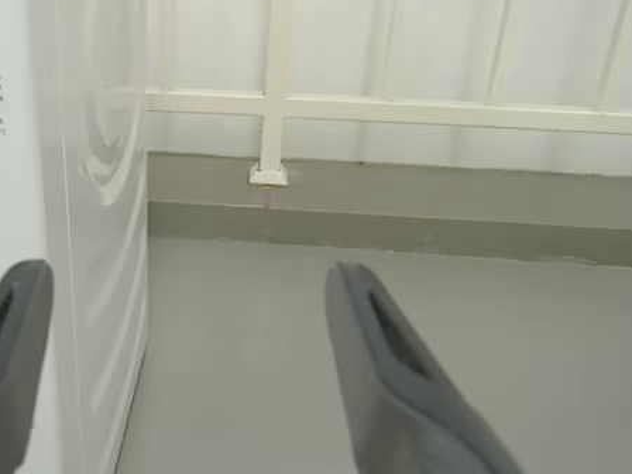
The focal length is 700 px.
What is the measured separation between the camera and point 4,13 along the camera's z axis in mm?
341

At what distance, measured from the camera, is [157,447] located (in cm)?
78.2

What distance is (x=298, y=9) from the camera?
48.47 inches

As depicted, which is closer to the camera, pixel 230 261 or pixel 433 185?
pixel 230 261

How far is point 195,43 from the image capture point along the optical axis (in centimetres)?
122.6

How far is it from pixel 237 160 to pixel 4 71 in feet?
3.23

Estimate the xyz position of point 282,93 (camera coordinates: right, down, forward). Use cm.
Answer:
(-6.2, -25.0, 121.1)

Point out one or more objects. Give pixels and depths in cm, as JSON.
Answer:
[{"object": "cream railing", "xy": [533, 113], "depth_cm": 128.7}]

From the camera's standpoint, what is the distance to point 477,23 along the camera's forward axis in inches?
50.04

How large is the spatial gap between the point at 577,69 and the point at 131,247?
3.077ft

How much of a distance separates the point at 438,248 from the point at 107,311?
791mm

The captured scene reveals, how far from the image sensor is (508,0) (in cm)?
122.7

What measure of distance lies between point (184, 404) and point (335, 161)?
0.71 metres

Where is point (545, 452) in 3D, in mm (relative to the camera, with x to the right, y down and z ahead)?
(246, 238, 871)

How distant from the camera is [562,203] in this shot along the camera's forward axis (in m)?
1.40

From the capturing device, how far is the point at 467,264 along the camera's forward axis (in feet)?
4.16

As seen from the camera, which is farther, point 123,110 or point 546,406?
point 546,406
